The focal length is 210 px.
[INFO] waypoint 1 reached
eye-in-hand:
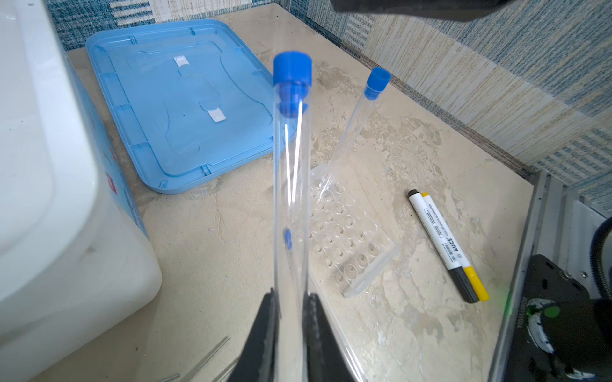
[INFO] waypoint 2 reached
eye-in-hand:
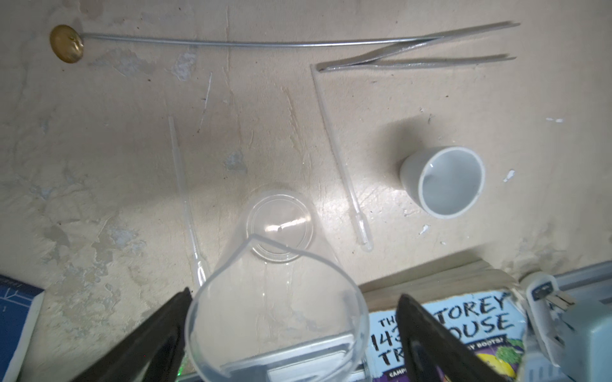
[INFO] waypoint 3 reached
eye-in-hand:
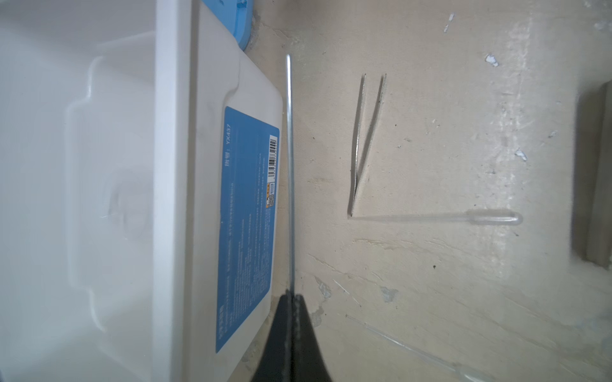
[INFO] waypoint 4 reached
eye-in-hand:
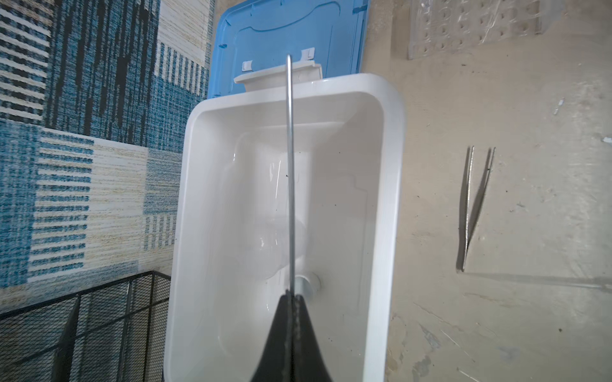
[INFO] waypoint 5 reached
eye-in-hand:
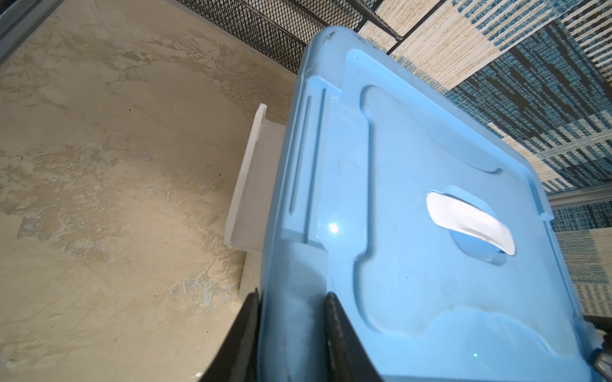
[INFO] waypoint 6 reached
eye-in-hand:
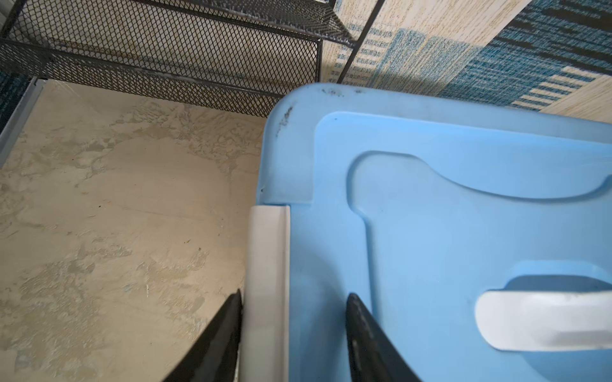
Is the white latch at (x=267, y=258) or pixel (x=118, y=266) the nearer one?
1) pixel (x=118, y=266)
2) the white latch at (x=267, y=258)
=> 2
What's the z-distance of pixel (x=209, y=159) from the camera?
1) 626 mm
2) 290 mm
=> 2
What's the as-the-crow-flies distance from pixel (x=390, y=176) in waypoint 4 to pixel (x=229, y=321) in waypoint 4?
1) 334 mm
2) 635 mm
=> 1
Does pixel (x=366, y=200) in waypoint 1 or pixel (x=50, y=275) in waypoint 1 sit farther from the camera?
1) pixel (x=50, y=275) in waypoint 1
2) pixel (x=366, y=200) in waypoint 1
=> 2
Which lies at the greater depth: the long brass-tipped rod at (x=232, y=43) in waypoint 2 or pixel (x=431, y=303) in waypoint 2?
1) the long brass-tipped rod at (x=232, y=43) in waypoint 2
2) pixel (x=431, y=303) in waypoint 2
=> 2
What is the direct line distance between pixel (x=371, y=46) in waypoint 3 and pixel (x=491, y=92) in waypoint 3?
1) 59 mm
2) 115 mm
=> 2
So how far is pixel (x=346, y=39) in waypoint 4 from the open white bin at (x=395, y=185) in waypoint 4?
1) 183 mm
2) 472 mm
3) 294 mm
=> 3
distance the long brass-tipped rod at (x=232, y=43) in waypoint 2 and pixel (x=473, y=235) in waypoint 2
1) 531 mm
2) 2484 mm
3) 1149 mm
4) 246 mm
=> 4
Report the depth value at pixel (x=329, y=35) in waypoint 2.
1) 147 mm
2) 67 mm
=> 1
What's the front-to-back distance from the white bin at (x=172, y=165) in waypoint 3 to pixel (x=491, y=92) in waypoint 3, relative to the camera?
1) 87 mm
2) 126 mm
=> 1
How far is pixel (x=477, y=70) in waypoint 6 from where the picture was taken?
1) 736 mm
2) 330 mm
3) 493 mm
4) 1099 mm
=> 2
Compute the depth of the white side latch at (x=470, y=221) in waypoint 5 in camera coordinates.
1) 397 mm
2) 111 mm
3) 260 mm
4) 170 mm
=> 4
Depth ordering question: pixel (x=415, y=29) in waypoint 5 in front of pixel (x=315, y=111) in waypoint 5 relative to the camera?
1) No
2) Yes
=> 1
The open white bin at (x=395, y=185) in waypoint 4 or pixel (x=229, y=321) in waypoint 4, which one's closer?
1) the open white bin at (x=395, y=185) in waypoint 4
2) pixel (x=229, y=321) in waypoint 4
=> 1
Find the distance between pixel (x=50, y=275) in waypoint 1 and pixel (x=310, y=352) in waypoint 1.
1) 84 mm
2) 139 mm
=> 1
